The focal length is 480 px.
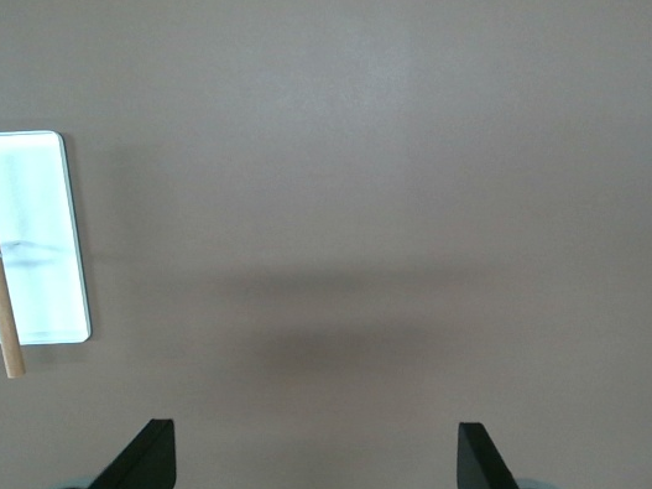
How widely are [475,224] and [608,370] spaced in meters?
0.249

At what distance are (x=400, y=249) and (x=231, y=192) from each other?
200 mm

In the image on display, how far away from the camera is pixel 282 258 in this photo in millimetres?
554

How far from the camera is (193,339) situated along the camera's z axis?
1.887 ft

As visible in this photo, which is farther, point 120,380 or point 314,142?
point 120,380

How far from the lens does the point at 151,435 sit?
138 millimetres

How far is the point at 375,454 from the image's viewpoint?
594mm

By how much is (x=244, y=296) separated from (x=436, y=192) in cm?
25.0

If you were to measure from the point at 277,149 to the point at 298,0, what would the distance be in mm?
155

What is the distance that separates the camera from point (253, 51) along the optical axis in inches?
20.30

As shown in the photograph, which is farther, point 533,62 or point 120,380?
point 120,380

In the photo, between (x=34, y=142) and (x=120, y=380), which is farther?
(x=120, y=380)

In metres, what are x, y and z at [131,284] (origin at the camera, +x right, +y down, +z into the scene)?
(-0.225, 0.046, 0.566)

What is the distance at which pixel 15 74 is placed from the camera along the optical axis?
0.529 m

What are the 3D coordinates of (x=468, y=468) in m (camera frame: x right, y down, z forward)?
(0.041, 0.064, 0.133)

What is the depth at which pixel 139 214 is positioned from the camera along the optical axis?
55.1 cm

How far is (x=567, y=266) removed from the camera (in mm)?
543
